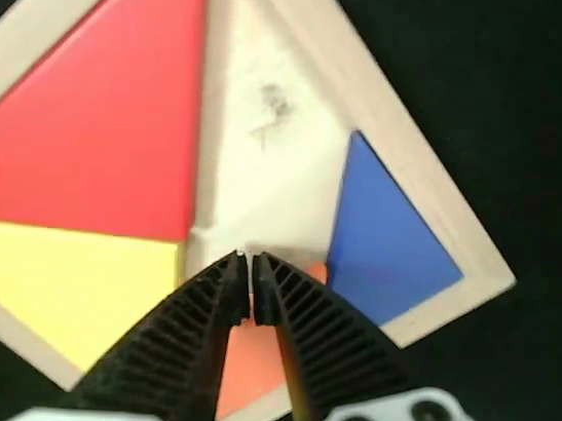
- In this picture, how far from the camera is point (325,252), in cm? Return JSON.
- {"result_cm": 12.5}
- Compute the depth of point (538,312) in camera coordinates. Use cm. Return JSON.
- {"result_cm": 13.4}
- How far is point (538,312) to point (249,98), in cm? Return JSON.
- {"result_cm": 10.2}
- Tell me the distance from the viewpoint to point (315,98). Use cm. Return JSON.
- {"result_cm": 10.7}
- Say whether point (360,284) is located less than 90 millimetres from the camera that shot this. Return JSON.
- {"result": false}
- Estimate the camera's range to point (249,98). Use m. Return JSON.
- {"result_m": 0.108}
